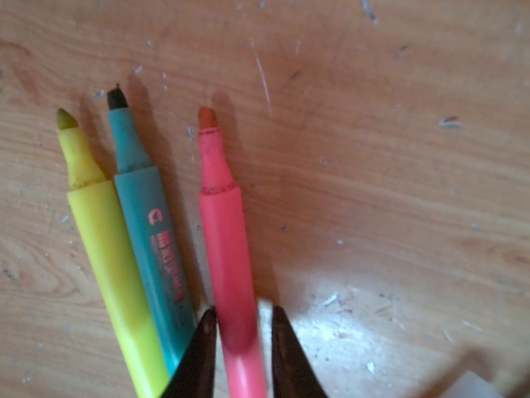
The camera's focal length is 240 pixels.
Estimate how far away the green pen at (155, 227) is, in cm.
7.8
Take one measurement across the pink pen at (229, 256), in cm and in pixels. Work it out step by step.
True size ≈ 1.4 cm
Opposite edges: (208, 259), (248, 254)
Size in pixels = √((248 - 208)² + (259 - 254)²) = 40 px
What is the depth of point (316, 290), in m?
0.093
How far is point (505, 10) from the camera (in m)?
0.067
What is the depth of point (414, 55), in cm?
7.3
